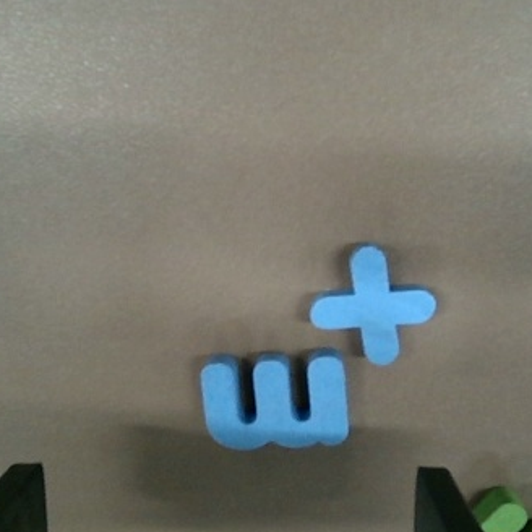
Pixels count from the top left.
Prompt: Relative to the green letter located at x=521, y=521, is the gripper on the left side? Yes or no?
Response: Yes.

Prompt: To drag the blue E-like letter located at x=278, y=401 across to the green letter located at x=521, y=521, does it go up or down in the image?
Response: Down.

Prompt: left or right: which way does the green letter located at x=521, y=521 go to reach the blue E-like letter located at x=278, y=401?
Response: Left.

